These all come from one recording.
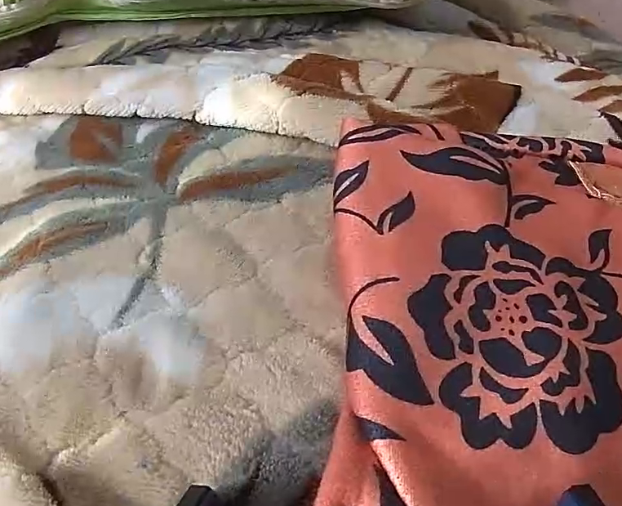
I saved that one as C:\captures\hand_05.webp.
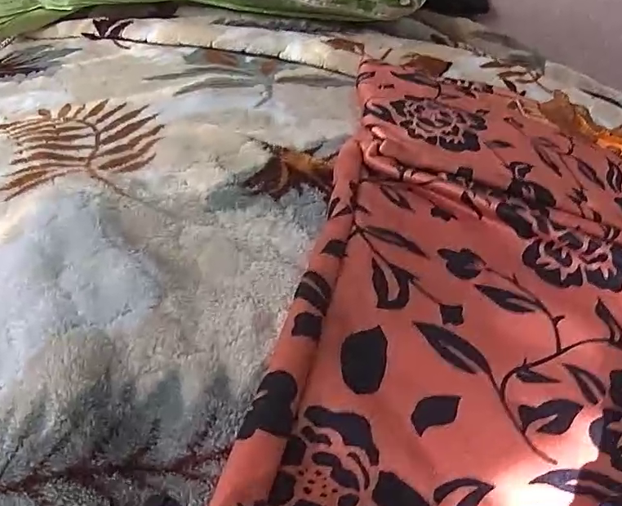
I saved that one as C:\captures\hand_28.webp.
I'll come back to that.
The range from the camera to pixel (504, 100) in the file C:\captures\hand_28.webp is 0.425 m.
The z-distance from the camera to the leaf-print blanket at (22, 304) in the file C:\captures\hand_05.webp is 0.156 m.
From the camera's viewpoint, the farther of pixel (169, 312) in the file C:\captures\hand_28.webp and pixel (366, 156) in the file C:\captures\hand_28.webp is pixel (366, 156) in the file C:\captures\hand_28.webp.
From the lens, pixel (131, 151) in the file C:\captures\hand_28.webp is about 0.285 m away.
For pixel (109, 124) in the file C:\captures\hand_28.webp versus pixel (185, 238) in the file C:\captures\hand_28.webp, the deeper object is pixel (109, 124) in the file C:\captures\hand_28.webp.
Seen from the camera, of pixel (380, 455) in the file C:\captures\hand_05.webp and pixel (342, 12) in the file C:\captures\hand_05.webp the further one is pixel (342, 12) in the file C:\captures\hand_05.webp.
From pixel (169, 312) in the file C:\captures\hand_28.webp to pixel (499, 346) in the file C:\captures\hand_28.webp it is 0.131 m.
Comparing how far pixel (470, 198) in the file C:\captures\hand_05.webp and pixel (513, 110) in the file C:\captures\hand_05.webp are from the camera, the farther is pixel (513, 110) in the file C:\captures\hand_05.webp.
